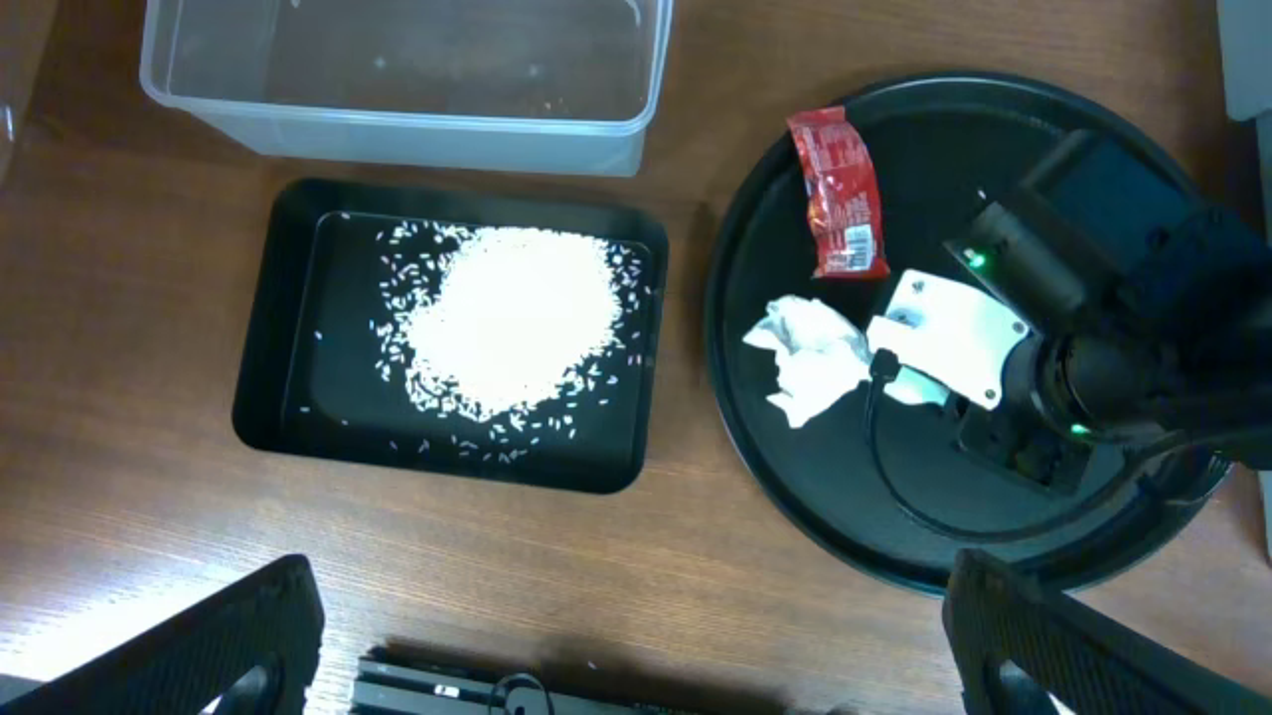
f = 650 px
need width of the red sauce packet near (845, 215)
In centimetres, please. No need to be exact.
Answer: about 5 cm
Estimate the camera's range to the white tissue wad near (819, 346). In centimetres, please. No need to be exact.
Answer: about 43 cm
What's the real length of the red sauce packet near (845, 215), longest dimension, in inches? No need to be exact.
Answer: about 5 in
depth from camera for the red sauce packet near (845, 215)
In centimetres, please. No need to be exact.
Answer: about 43 cm
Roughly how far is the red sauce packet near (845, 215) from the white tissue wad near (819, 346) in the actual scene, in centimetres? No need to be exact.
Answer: about 9 cm
